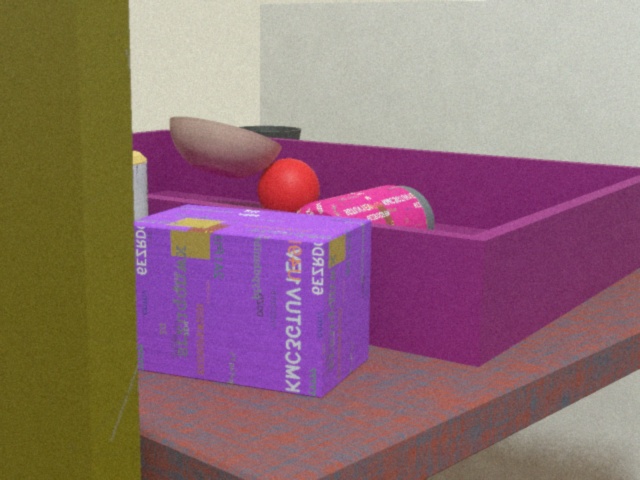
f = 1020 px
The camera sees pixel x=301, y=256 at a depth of 0.528 meters.
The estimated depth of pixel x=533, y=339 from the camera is 0.649 meters.
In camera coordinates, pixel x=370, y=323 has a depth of 0.630 meters.
